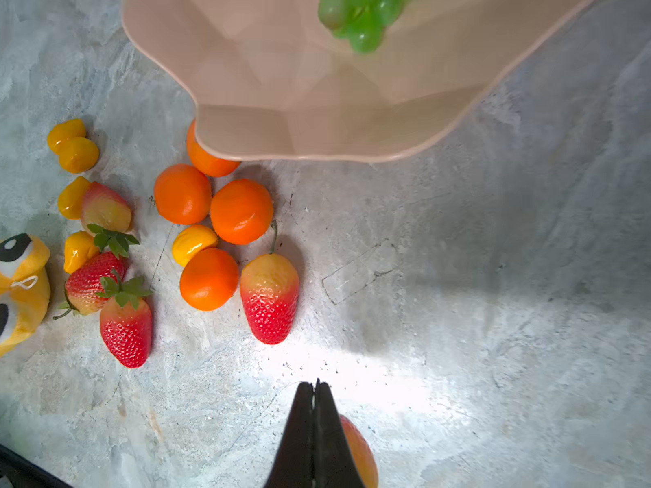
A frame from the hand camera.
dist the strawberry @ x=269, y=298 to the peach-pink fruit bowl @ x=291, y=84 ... 0.130 meters.
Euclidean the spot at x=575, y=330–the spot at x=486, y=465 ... 0.087 meters.
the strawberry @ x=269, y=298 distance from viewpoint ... 0.172 meters.
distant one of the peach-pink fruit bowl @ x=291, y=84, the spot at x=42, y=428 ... The spot at x=42, y=428.
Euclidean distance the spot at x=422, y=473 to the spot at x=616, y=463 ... 0.096 meters.
